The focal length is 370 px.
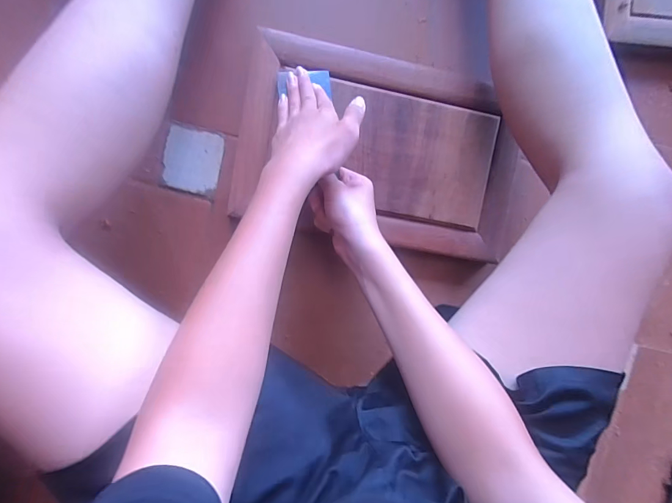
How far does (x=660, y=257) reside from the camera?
0.35 m

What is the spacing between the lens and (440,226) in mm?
497

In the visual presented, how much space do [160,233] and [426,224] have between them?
0.35m

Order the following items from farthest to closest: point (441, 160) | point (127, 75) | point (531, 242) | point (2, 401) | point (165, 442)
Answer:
point (441, 160), point (531, 242), point (127, 75), point (2, 401), point (165, 442)

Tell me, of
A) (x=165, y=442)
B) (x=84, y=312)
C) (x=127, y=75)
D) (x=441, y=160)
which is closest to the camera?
(x=165, y=442)

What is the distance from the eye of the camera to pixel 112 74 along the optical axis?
1.047 ft

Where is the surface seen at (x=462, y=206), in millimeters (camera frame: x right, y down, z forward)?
(170, -60, 500)

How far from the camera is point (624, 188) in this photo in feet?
1.14

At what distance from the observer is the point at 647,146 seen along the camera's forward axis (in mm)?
353

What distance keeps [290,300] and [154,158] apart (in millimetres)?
257

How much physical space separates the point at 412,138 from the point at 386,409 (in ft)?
1.08

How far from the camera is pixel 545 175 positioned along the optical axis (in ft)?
1.34

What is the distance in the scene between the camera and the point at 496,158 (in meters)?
0.50

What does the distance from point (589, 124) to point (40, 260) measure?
1.647 feet

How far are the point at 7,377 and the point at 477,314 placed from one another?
394 millimetres

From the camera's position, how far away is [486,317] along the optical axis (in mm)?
378

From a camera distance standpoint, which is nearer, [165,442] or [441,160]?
[165,442]

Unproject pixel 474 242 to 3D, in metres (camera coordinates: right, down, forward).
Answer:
(0.189, -0.012, 0.504)

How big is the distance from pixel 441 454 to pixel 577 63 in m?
0.41

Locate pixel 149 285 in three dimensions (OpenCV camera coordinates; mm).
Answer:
(-248, 45, 493)

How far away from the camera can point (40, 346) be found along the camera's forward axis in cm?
26.5

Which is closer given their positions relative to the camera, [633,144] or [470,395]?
[470,395]

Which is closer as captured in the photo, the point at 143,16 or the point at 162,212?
the point at 143,16
